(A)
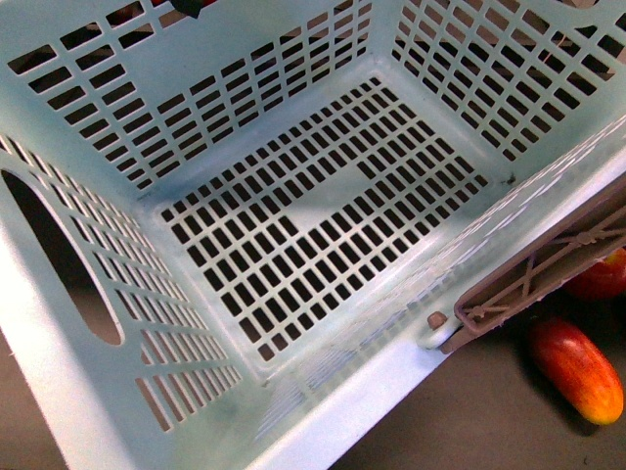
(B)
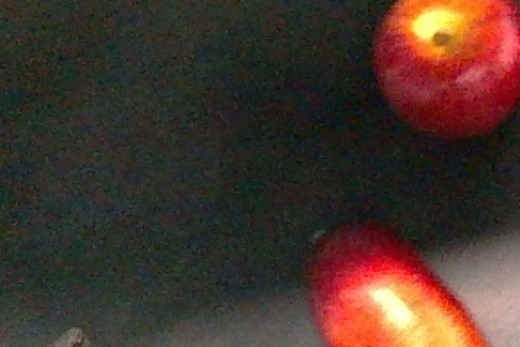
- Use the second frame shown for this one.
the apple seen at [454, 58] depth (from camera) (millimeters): 345
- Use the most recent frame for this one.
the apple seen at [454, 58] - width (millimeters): 79
